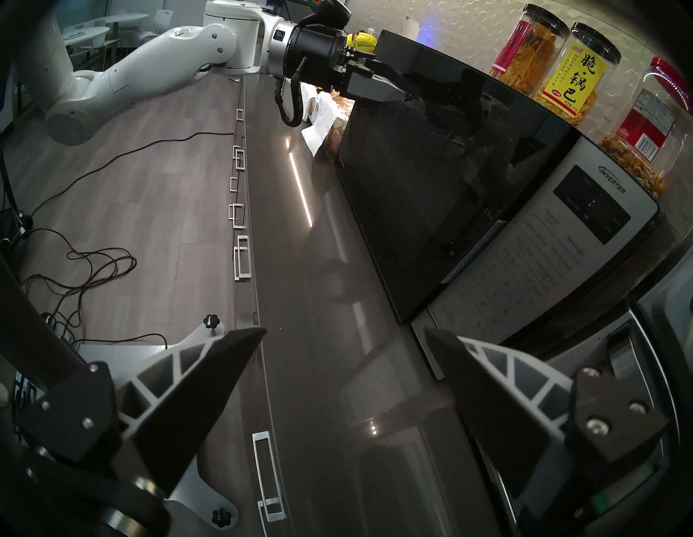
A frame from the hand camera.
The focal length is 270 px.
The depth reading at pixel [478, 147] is 25.7 centimeters.
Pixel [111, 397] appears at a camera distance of 5.0 centimeters.
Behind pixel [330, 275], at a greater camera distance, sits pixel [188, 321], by 68.8 centimeters.
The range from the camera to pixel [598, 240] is 16.7 centimeters.
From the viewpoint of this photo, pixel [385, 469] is 24.7 centimeters away.
